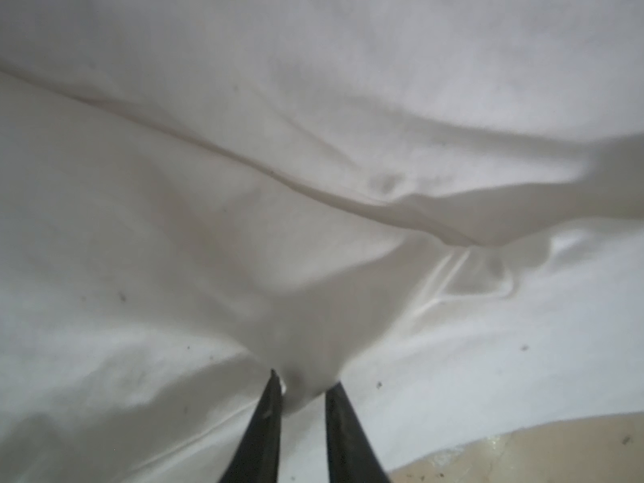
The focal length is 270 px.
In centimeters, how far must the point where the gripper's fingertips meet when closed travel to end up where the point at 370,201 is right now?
6.6

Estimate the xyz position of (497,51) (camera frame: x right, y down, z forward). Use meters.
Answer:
(0.053, -0.054, 0.084)

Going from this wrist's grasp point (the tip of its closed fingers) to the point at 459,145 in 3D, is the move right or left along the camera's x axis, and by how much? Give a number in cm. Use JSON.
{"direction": "right", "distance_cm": 5.3}

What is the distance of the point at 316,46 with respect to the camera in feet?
0.26

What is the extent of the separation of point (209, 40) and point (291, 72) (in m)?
0.03

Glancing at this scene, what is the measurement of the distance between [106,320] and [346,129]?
10.4cm

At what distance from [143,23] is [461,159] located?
106 mm

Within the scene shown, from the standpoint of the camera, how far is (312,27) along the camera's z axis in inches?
3.08

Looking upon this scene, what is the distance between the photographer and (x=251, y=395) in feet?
0.33

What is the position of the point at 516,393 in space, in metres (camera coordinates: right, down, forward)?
(0.081, 0.059, 0.121)

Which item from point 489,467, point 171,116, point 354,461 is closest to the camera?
point 354,461

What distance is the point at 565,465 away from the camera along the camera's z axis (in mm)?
170

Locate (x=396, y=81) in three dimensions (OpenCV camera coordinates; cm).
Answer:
(2.3, -4.7, 8.5)

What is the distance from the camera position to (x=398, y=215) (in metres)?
0.10

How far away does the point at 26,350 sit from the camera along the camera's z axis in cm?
9.1

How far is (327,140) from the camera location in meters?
0.09

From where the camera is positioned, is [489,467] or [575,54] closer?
[575,54]

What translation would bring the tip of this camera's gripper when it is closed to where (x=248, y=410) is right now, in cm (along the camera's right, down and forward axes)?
(-2.0, 1.1, 0.7)

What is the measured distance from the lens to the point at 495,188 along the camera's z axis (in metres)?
0.10

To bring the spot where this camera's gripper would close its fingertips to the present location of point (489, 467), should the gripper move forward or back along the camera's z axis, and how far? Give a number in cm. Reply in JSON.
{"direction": "forward", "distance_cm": 7.1}

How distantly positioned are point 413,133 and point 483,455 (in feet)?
0.57

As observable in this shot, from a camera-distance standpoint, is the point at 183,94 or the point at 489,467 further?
the point at 489,467

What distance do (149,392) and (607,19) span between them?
191 mm

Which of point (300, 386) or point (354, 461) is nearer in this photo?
point (354, 461)

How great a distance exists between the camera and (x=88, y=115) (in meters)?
0.08

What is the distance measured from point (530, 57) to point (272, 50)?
7.9cm

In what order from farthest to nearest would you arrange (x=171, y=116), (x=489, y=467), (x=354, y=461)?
(x=489, y=467) → (x=171, y=116) → (x=354, y=461)
